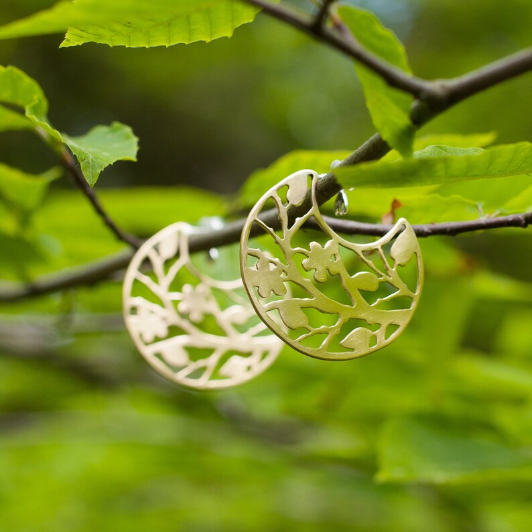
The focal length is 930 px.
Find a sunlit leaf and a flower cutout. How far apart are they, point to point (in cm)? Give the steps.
Sunlit leaf: at (374, 85), depth: about 19.0 cm
Flower cutout: at (269, 277), depth: about 20.3 cm
Gap across the image: about 4.5 cm
Depth gap = 20.3 - 19.0 = 1.3 cm
Distance = sqrt(gap across the image^2 + depth gap^2) = sqrt(4.5^2 + 1.3^2) = 4.7 cm
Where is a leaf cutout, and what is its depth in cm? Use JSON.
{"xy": [404, 246], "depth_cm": 21.1}
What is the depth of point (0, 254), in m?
0.312
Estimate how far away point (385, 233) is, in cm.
21.7
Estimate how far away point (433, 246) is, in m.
0.313
